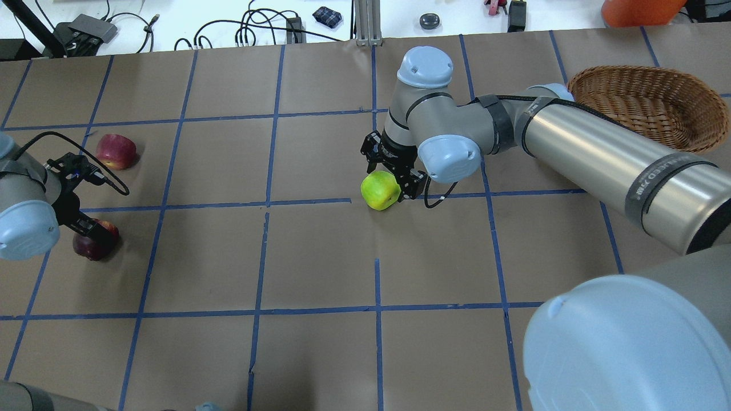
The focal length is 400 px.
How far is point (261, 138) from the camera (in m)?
0.969
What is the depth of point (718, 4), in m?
1.060
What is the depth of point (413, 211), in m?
0.866
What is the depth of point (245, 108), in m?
1.006
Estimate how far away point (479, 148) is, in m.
0.546
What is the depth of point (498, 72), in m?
1.007
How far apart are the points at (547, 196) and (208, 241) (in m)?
0.742
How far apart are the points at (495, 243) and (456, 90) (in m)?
0.402
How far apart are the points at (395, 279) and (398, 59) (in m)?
0.586
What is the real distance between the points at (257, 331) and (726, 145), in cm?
108.0
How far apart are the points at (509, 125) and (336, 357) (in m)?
0.512
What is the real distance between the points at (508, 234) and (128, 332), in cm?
79.5
